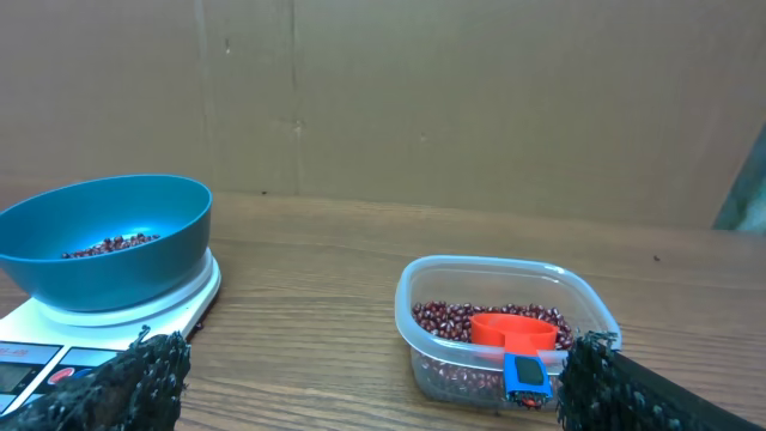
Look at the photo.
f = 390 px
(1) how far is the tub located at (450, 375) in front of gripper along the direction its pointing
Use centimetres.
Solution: Approx. 13.2 centimetres.
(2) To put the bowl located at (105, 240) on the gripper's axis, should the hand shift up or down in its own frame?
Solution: Move the gripper down.
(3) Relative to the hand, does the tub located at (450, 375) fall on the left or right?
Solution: Should be right.
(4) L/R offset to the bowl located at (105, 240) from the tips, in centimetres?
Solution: Roughly 28.5 centimetres left.
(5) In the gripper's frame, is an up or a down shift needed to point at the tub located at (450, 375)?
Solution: Move down.
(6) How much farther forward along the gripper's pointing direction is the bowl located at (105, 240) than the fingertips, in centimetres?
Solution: Approx. 27.7 centimetres.
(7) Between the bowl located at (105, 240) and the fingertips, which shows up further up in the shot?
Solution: In the shot, the bowl located at (105, 240) appears further up.
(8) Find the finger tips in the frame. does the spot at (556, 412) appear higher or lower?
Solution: In the frame, the spot at (556, 412) appears lower than the finger tips.
